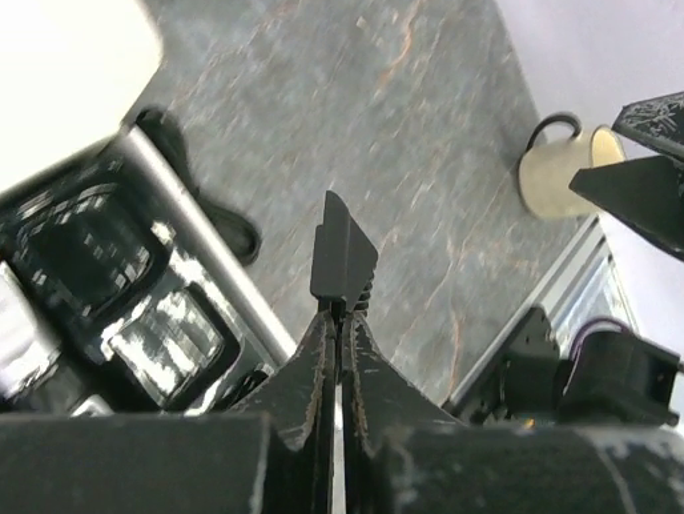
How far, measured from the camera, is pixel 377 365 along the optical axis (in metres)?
0.100

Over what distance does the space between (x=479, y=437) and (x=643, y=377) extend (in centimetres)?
45.1

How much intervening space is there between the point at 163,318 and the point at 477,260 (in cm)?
34.2

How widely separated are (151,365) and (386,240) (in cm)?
23.4

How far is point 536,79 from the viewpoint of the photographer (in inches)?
24.69

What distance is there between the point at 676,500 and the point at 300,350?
83 millimetres

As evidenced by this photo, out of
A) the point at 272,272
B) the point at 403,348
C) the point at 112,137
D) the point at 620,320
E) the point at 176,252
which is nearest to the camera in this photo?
the point at 112,137

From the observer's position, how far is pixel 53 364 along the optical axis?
0.751 feet

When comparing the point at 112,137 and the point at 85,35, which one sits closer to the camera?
the point at 85,35

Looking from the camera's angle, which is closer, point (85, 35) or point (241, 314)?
point (85, 35)

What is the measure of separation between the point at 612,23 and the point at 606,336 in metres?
0.360

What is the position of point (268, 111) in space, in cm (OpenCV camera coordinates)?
(-5.3, -10.5, 37.4)

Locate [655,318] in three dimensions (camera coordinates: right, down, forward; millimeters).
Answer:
(444, 88, 729)

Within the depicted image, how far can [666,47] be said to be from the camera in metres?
0.551

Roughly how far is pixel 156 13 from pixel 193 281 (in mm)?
179

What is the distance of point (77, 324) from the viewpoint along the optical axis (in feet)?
0.782

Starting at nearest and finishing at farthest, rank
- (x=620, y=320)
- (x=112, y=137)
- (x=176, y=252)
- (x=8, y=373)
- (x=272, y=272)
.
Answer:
(x=8, y=373)
(x=112, y=137)
(x=176, y=252)
(x=272, y=272)
(x=620, y=320)

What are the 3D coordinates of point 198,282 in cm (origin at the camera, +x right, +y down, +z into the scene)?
(-7.5, 1.3, 27.2)

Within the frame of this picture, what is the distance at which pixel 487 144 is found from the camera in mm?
550

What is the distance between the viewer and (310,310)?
38.0 centimetres

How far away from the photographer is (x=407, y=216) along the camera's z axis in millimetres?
458

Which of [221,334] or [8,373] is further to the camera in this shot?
[221,334]

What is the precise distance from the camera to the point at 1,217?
0.726 feet
